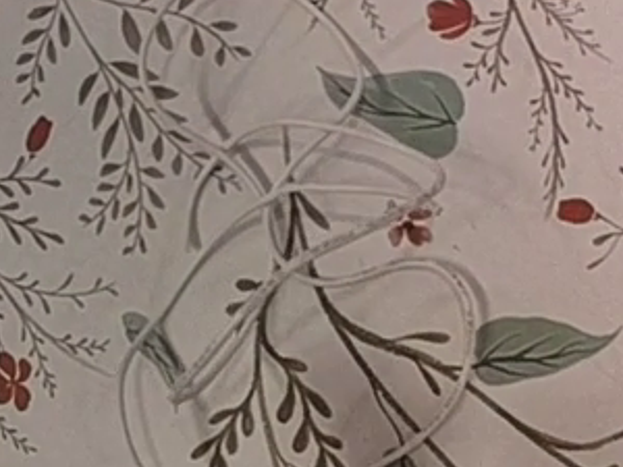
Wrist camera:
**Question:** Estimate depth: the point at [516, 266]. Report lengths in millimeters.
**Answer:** 150 millimeters

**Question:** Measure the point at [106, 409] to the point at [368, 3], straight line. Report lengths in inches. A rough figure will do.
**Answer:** 4 inches

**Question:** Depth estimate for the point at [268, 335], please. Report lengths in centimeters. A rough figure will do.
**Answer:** 15 centimeters

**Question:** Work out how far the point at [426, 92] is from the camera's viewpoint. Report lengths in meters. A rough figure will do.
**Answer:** 0.16 meters

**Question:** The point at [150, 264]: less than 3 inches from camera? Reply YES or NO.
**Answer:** NO

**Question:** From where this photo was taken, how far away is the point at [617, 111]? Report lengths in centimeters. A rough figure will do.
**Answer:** 15 centimeters

